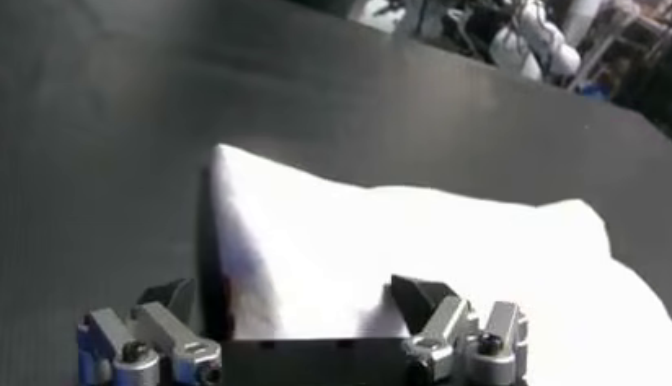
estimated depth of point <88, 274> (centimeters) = 21.4
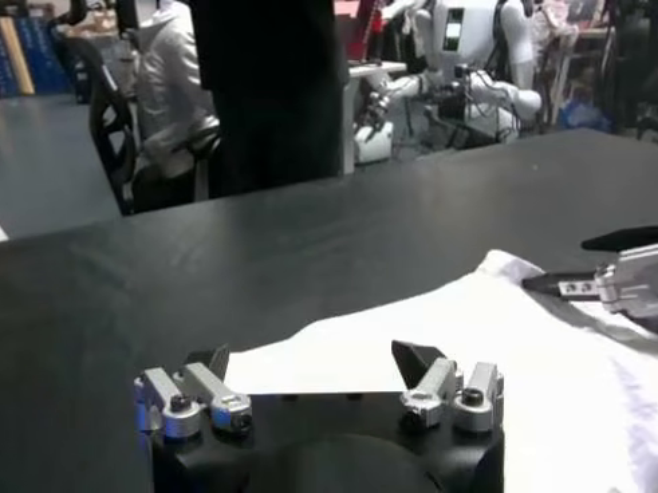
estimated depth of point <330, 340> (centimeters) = 33.2
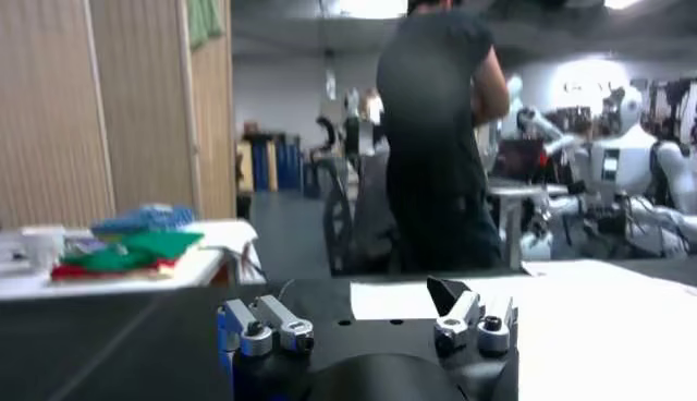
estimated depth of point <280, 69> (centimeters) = 445.6
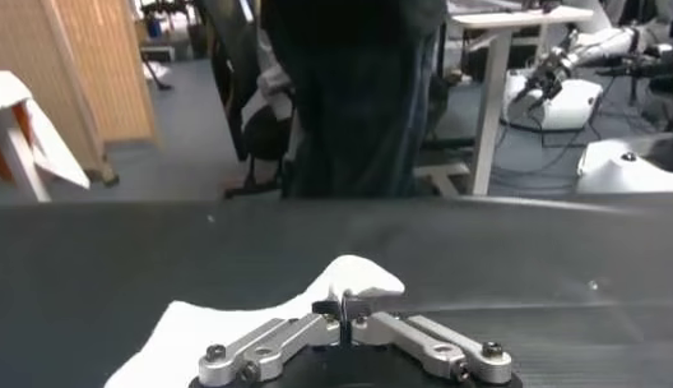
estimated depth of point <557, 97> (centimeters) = 233.0
